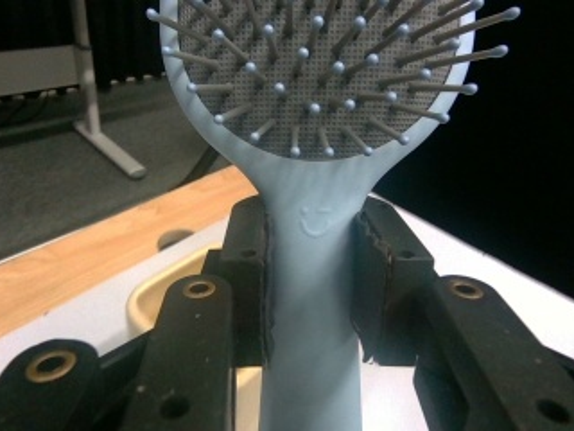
> In this image, which is closer: the spot at pixel (x=153, y=45) or the spot at pixel (x=20, y=85)?
the spot at pixel (x=20, y=85)
> what depth is the spot at pixel (x=151, y=257) at
approximately 38.2 centimeters
> Where along the depth axis is the spot at pixel (x=124, y=29), counting from the camera?
approximately 195.4 centimeters
> Find the depth of the spot at pixel (x=122, y=273).
approximately 35.9 centimeters
> is the spot at pixel (x=463, y=209) more distant from the lens than the spot at pixel (x=357, y=108)
Answer yes or no.
yes
